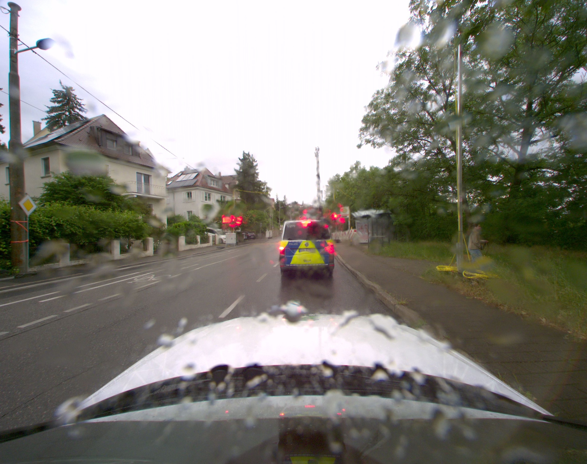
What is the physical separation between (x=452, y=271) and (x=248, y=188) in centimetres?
4249

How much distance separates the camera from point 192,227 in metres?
19.9

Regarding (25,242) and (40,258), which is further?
(40,258)

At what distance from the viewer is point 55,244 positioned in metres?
9.33

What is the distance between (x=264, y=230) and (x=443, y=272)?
40.5 metres

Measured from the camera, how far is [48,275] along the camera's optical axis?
7.70 metres

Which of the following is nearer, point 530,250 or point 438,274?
point 438,274

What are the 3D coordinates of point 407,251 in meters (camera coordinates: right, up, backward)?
(5.77, -1.08, -11.57)

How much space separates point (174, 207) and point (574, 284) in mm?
40851

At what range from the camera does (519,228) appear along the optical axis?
11683mm

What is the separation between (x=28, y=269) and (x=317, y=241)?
10.4 metres

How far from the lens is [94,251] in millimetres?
11092

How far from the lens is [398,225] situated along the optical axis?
22631mm

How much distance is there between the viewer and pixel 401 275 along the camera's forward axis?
6569mm

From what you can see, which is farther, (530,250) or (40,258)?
(530,250)

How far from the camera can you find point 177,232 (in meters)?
17.6

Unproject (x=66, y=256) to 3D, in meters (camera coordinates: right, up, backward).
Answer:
(-9.89, -1.09, -9.39)

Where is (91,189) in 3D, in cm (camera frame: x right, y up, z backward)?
(-1271, 248, -1355)

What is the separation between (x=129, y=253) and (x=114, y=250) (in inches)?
53.6

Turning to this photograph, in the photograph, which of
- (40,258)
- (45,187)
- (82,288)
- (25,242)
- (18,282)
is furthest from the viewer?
(45,187)

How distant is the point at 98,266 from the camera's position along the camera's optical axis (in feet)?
32.0

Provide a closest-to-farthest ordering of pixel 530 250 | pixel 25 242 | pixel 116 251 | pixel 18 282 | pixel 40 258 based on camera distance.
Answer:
pixel 18 282 → pixel 25 242 → pixel 40 258 → pixel 530 250 → pixel 116 251

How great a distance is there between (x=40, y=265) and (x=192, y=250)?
9750 mm
